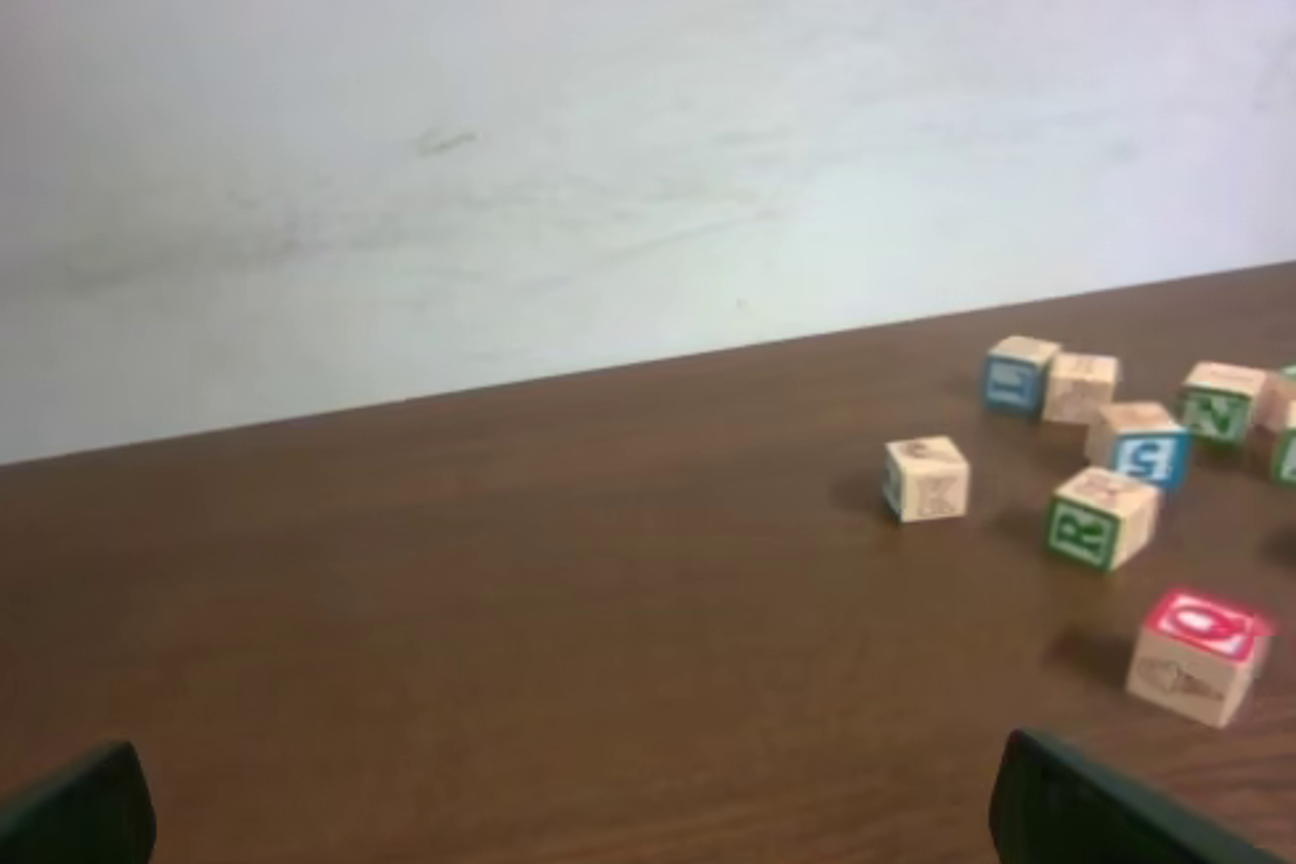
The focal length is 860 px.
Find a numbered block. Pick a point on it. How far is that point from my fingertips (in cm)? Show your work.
Where the fingertips would meet: at (567, 785), depth ≈ 9.5 cm
Numbered block: at (1201, 648), depth ≈ 28.5 cm
Forward = object depth − fingertip depth = 28.5 − 9.5 = 19.0 cm
Right of the fingertips ≈ 21.1 cm
Down from the fingertips ≈ 2.2 cm
Straight-line distance = √(forward² + right² + down²) = √(19.0² + 21.1² + 2.2²) = 28.5 cm
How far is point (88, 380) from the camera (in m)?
0.612
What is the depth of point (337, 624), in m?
0.413
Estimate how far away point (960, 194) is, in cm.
58.7
